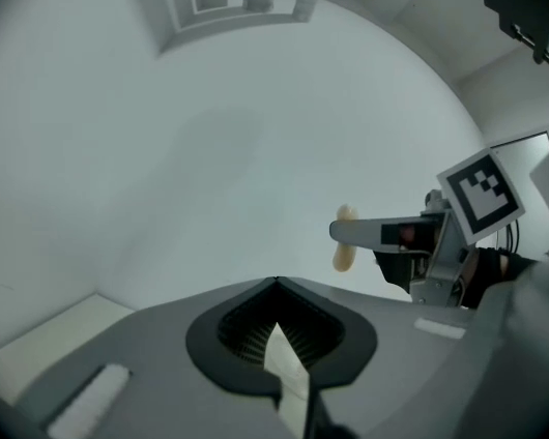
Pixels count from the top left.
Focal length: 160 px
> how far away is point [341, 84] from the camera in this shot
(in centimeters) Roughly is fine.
Around 42 cm.
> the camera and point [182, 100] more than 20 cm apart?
yes
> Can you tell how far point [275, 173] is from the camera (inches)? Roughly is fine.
About 15 in.
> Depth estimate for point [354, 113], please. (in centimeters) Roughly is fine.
I'd say 43 cm.
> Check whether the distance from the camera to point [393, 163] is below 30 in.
yes
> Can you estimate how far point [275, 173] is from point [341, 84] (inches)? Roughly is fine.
Roughly 18 in.
